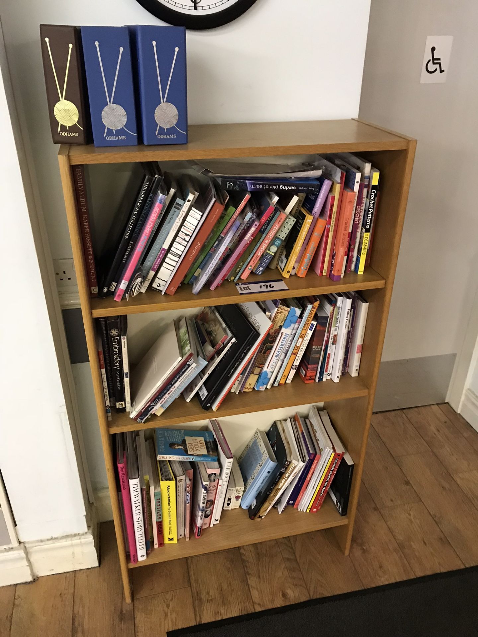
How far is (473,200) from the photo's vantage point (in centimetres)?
208

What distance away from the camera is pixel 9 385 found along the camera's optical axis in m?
1.40

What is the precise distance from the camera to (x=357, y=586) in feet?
5.58

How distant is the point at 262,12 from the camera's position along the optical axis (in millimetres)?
1260

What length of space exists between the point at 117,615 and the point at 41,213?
1.25 meters

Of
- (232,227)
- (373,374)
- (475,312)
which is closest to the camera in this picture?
(232,227)

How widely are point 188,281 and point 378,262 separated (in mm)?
521

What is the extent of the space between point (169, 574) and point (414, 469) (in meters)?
1.10

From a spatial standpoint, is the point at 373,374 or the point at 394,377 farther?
the point at 394,377

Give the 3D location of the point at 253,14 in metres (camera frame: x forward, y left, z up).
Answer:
(1.26, -0.04, 0.76)

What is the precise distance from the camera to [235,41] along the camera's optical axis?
1.28m

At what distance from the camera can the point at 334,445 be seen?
1.68m

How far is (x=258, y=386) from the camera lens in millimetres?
1510

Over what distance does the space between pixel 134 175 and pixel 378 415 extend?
1.69 m

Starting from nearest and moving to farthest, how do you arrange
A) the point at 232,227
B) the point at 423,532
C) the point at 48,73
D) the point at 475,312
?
the point at 48,73, the point at 232,227, the point at 423,532, the point at 475,312

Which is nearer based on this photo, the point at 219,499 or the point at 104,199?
the point at 104,199

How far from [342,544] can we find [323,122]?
1.41m

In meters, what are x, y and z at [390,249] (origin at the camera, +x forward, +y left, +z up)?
(1.32, -0.39, 0.18)

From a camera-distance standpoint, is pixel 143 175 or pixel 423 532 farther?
pixel 423 532

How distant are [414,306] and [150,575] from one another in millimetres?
1518

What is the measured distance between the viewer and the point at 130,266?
3.98ft

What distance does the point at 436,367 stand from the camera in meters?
2.43

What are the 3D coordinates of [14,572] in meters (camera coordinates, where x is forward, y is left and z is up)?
(1.67, 0.74, -0.84)
